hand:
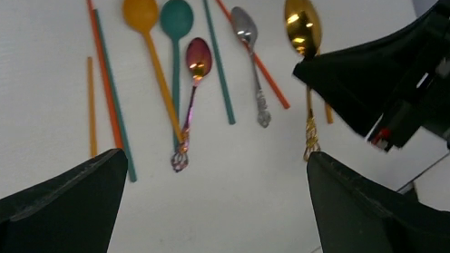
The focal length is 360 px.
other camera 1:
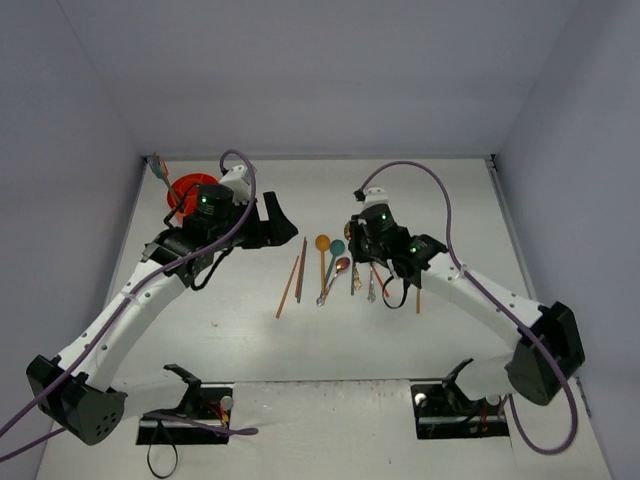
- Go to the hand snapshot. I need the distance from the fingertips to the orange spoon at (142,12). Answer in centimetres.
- 28.5 cm
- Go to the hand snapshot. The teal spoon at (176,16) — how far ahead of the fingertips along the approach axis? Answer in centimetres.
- 26.2 cm
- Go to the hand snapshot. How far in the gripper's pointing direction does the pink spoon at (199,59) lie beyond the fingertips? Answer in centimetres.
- 23.6 cm
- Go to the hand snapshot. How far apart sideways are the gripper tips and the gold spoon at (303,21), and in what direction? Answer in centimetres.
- Right by 5.9 cm
